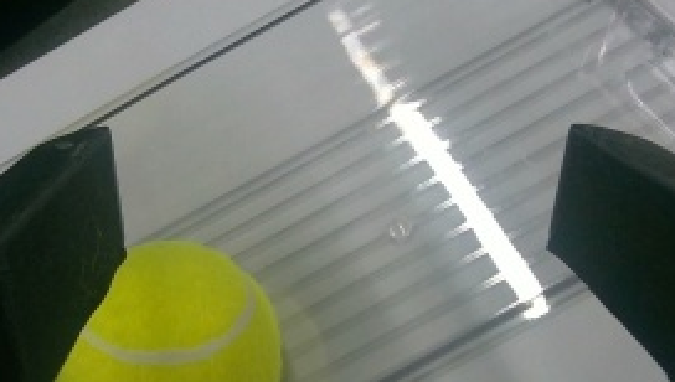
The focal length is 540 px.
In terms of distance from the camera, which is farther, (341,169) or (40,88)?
(40,88)

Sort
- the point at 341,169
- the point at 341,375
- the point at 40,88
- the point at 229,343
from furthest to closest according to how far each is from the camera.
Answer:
the point at 40,88 > the point at 341,169 > the point at 341,375 > the point at 229,343

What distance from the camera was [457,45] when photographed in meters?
0.223

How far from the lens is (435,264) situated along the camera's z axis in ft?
0.623

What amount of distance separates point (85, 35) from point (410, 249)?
196 millimetres

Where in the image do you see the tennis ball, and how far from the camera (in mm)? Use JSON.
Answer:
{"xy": [165, 358], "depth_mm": 132}

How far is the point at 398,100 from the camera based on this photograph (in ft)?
0.714

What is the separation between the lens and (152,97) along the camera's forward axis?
0.240 metres

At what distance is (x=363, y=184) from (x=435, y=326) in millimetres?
57

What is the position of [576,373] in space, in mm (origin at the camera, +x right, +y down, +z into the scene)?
(73, 56, 174)

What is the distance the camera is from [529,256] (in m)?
0.186

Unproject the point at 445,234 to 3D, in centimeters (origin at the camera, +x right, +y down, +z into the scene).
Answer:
(3.7, 1.5, 19.3)

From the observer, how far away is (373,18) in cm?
23.5

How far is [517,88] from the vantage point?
21.1cm

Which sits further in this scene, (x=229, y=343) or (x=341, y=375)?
(x=341, y=375)

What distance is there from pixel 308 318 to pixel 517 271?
7.2 cm

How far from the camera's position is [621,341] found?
175mm

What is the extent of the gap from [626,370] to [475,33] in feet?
0.439
